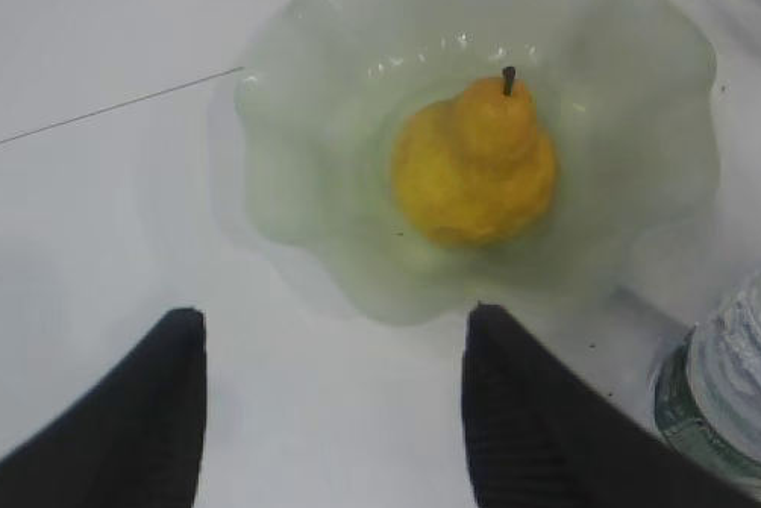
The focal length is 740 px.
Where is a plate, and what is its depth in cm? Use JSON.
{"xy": [288, 126], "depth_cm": 38.0}
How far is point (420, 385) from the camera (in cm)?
33.7
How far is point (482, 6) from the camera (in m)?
0.404
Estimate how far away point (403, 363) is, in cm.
34.3
